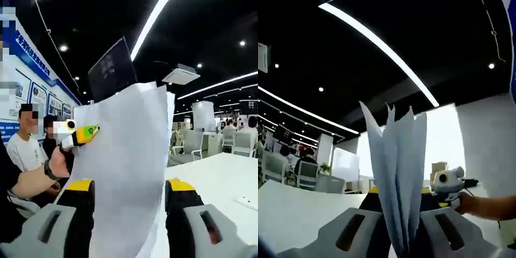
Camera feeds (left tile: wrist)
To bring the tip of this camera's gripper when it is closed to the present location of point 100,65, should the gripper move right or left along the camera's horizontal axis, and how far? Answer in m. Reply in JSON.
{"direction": "left", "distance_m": 0.255}

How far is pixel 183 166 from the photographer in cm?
60.3

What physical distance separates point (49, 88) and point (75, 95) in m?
2.485

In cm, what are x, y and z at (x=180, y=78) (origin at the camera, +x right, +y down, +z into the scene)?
(156.0, -154.1, 296.9)

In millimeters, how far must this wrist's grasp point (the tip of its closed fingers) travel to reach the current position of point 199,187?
384

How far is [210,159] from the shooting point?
25.59 inches

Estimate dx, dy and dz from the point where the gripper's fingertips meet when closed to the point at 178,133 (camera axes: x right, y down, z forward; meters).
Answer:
(1.148, 0.035, 2.379)

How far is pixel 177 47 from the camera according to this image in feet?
6.638

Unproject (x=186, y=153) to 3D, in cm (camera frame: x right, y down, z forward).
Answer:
(128.0, 55.1, 224.3)

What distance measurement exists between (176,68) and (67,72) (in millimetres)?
3299

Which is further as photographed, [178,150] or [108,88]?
[178,150]

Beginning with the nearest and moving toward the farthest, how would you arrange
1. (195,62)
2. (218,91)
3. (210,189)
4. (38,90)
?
1. (210,189)
2. (38,90)
3. (195,62)
4. (218,91)

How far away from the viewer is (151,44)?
2057mm

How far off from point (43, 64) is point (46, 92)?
70.0 centimetres

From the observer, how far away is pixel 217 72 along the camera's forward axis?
2.592 meters

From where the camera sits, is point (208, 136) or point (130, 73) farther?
point (208, 136)

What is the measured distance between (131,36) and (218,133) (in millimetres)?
3418

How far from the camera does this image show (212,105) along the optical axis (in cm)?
550.2

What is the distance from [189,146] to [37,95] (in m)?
3.405

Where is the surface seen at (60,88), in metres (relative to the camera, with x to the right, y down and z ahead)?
(-2.096, -1.250, 2.859)

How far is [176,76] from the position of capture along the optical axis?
2.844 m

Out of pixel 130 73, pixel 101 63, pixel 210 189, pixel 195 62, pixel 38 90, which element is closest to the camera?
pixel 210 189

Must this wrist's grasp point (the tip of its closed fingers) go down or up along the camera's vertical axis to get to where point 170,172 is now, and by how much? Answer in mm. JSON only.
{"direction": "down", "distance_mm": 177}

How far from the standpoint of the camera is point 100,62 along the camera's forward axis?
81.8 cm

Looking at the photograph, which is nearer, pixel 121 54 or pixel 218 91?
pixel 121 54

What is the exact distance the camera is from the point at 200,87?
3.853 metres

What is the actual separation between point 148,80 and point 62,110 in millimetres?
3226
